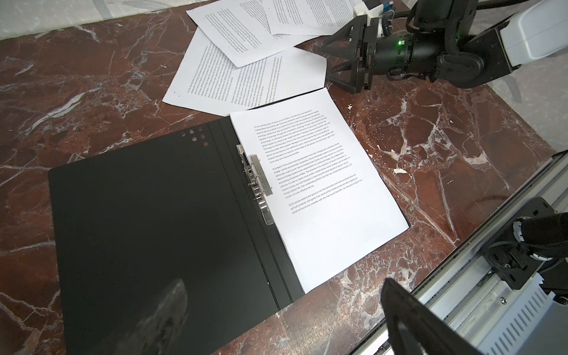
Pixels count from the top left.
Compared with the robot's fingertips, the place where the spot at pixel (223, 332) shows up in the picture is lower.
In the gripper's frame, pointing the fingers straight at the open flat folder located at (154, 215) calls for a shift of 7.3in left and 3.5in down.
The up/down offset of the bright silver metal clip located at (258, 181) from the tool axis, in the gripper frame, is 2.6in down.
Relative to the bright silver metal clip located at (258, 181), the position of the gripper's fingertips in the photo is lower.
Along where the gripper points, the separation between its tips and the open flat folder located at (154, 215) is 7.0in.
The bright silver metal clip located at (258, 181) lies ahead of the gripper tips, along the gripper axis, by 9.1in.
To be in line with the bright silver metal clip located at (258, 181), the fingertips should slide 1.4in left.
